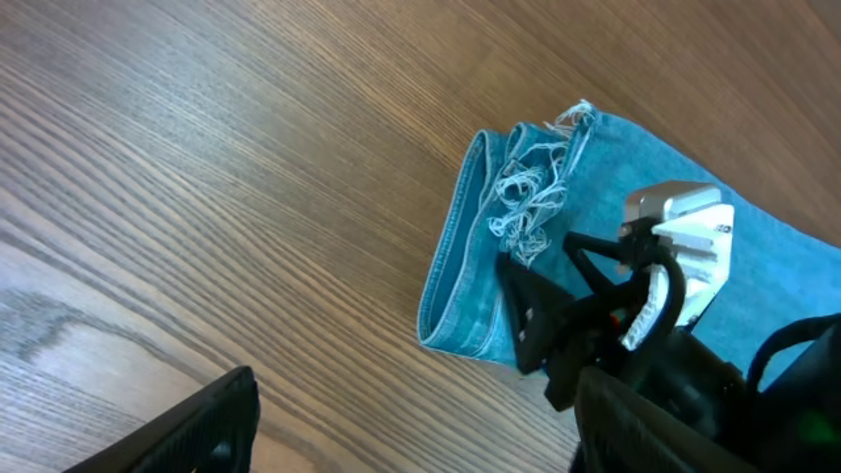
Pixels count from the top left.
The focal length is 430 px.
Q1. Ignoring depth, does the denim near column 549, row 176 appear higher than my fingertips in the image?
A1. yes

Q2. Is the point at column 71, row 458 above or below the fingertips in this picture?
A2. below

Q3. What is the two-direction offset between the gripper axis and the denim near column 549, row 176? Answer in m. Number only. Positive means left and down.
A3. -0.09, 0.02

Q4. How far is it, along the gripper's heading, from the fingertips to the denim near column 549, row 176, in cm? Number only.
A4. 22

